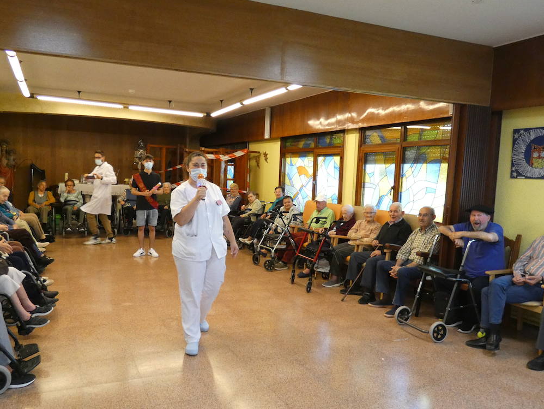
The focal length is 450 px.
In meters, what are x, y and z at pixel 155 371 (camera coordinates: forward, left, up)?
(3.14, 0.83, -1.19)

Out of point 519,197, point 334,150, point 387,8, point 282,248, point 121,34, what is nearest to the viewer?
point 121,34

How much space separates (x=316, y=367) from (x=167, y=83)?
646 cm

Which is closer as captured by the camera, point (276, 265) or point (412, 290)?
point (412, 290)

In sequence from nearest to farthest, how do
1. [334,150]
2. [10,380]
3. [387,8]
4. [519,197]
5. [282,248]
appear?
1. [10,380]
2. [387,8]
3. [519,197]
4. [282,248]
5. [334,150]

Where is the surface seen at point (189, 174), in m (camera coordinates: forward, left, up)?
(3.45, 0.63, 0.23)

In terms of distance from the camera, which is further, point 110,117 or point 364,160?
point 110,117

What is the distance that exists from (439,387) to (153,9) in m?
3.49

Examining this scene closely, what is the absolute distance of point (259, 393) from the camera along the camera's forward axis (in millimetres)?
2928

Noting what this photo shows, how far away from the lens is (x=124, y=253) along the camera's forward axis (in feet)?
24.4

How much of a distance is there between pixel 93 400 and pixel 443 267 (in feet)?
12.5

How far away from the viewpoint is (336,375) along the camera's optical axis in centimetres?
326

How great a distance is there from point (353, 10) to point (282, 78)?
0.89 metres

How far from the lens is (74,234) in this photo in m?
9.52

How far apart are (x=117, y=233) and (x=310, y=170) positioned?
4395 millimetres

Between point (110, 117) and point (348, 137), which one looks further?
point (110, 117)

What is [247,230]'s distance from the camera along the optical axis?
8.62m

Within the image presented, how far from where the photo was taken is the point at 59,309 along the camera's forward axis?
4.36 meters

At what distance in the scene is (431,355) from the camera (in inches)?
148

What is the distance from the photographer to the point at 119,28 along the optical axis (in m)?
3.40

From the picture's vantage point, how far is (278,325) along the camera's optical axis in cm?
426

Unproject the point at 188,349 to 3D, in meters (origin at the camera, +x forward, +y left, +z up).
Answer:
(3.44, 0.65, -1.13)

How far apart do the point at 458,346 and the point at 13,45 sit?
167 inches
